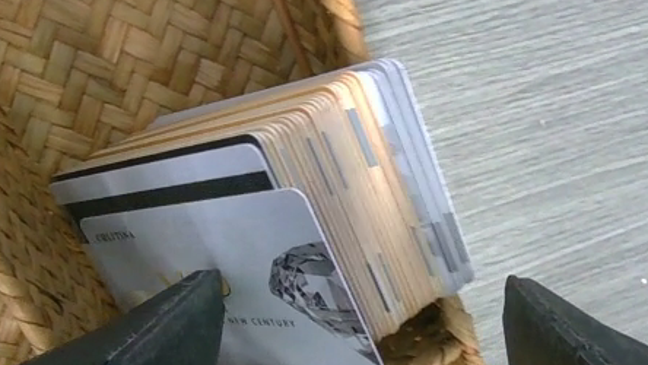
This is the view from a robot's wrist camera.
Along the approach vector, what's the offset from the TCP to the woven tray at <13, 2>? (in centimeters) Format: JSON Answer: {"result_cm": 5.9}
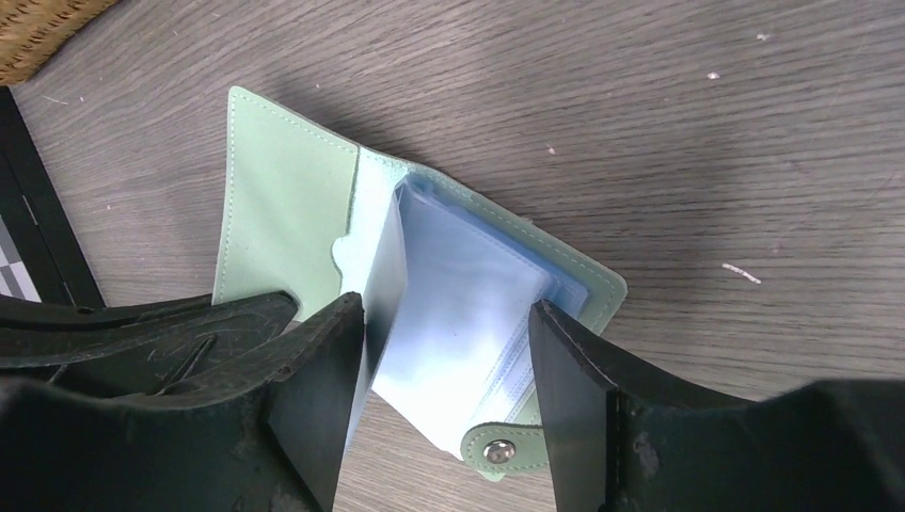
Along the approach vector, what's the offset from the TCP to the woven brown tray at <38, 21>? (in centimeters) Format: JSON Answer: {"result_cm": 15.4}
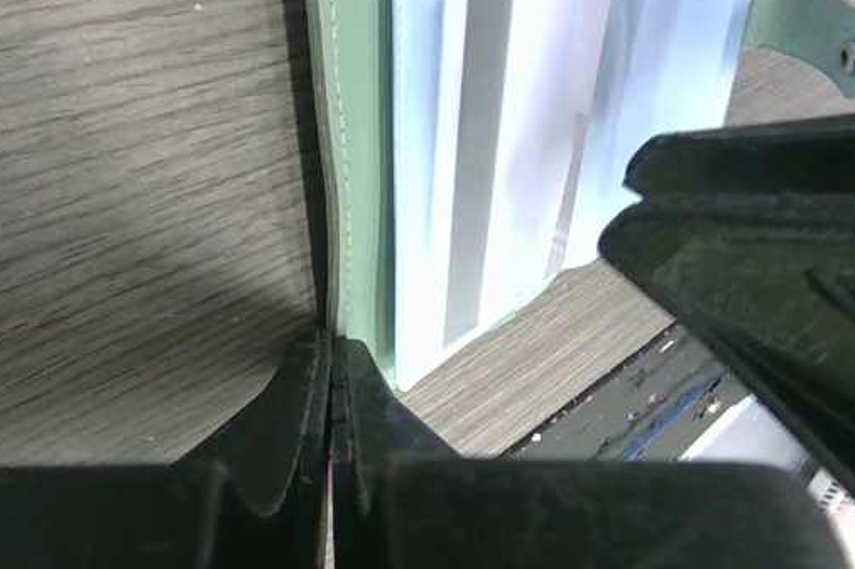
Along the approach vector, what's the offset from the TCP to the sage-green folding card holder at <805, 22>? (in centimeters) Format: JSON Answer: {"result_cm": 9.8}
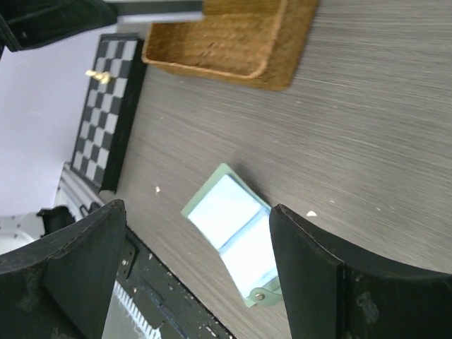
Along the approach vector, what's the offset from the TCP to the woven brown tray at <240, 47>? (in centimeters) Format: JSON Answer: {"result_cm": 32.5}
